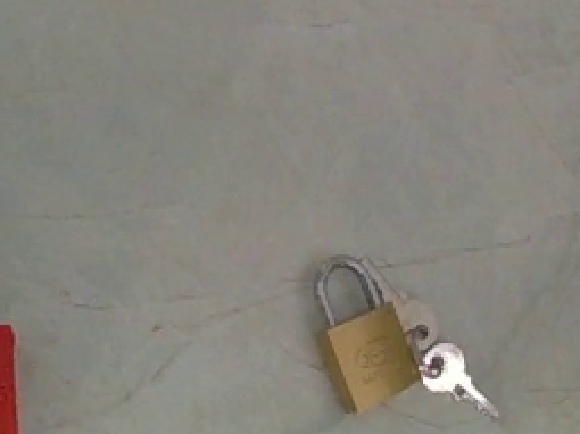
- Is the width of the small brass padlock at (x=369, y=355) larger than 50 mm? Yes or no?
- No.
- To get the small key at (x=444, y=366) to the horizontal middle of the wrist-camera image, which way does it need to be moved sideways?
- Left.
